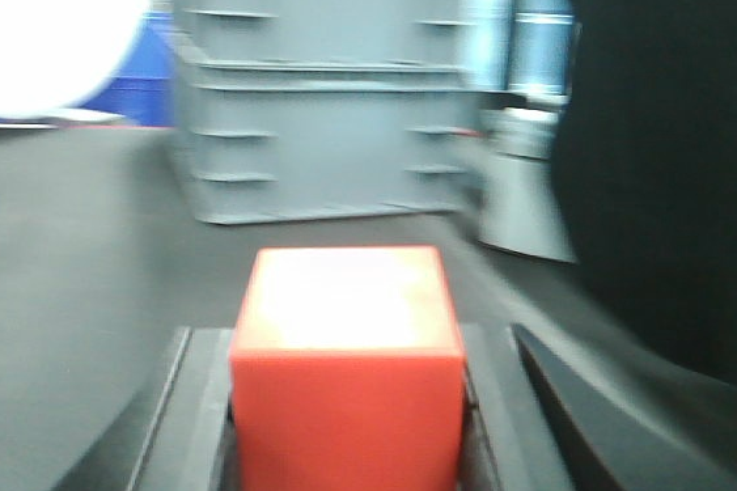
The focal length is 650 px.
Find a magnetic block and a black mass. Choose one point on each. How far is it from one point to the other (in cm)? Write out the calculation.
Magnetic block: at (348, 403), depth: about 8.7 cm
Black mass: at (663, 136), depth: about 57.9 cm
Difference across the image: about 29.4 cm
Depth difference = 57.9 - 8.7 = 49.2 cm
Straight-line distance = sqrt(difference across the image^2 + depth difference^2) = sqrt(29.4^2 + 49.2^2) = 57.3 cm
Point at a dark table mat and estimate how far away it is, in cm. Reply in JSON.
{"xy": [42, 280], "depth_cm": 73.2}
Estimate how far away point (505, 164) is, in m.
0.848
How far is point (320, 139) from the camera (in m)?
0.916
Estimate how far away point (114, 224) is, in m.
0.899
